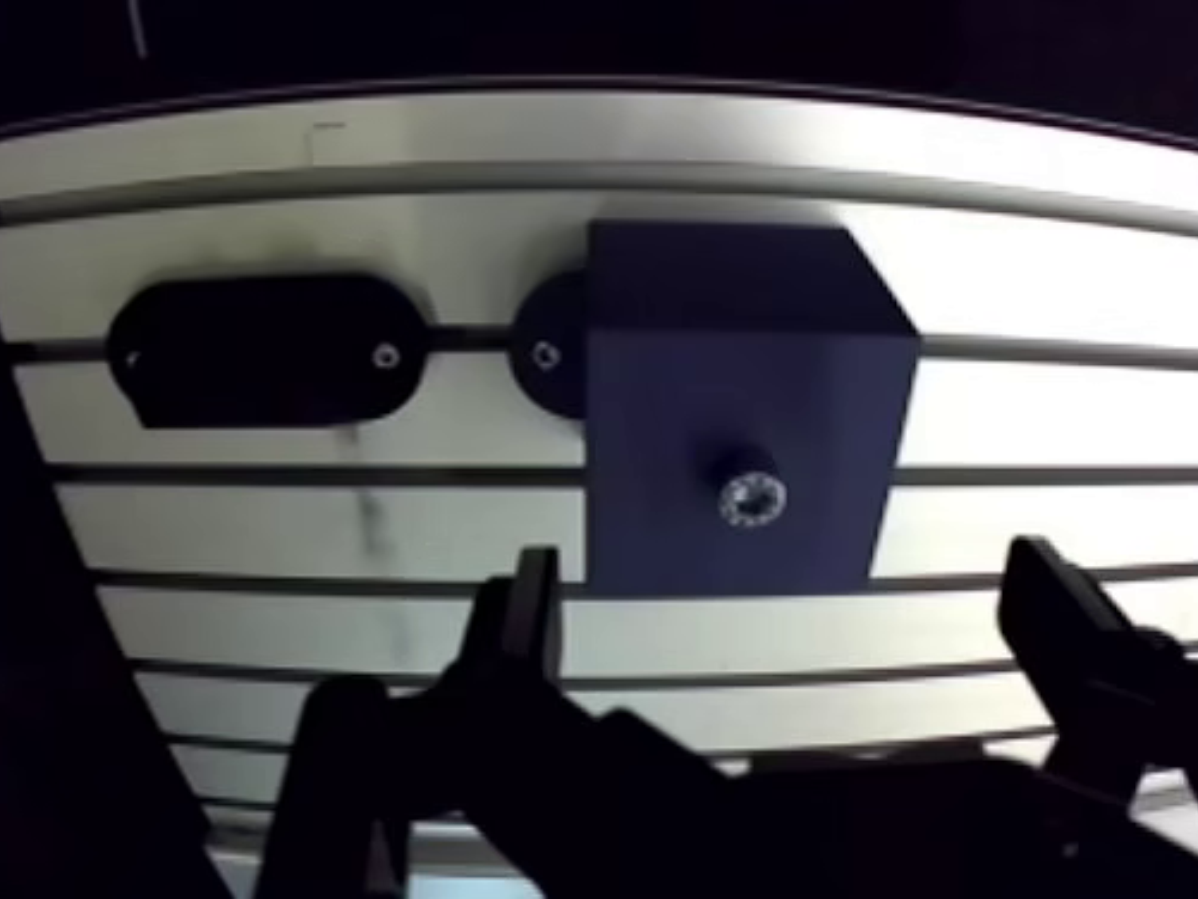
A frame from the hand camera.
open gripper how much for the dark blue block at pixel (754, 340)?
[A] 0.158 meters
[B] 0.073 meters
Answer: B
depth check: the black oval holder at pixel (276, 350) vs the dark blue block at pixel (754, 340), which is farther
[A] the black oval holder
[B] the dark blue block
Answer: A
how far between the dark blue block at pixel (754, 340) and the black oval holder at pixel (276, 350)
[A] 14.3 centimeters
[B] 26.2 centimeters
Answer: A
